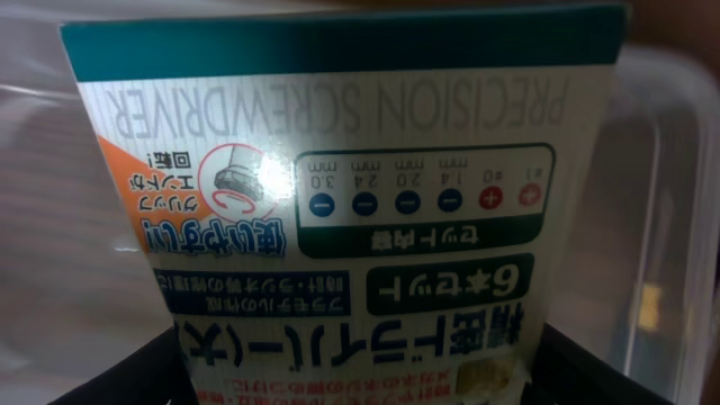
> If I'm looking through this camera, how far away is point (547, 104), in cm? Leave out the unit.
5.1
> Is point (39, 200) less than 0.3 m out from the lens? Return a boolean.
True
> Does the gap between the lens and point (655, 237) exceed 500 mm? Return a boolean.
False
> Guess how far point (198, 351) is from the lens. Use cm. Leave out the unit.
6.5
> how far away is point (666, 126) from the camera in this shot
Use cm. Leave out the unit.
19.8
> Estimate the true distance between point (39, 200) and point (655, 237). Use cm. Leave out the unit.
34.1
